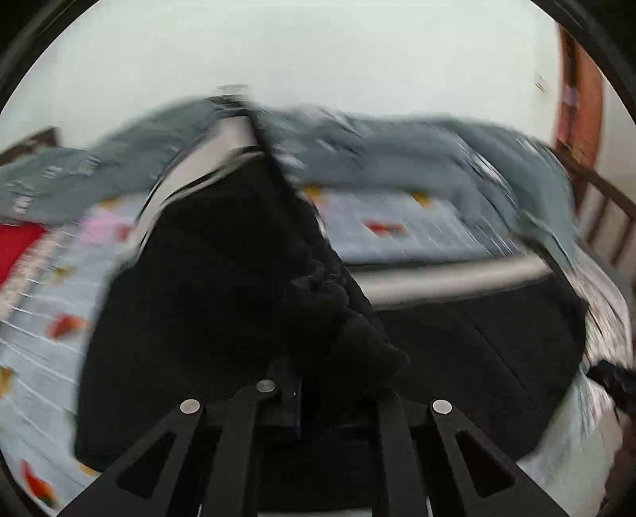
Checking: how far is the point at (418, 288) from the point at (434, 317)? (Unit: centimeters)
~5.3 centimetres
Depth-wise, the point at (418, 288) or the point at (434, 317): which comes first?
the point at (434, 317)
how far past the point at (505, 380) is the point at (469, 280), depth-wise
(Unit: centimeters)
~9.9 centimetres
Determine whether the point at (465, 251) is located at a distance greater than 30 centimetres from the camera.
yes
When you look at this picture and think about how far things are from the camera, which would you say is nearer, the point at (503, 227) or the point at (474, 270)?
the point at (474, 270)
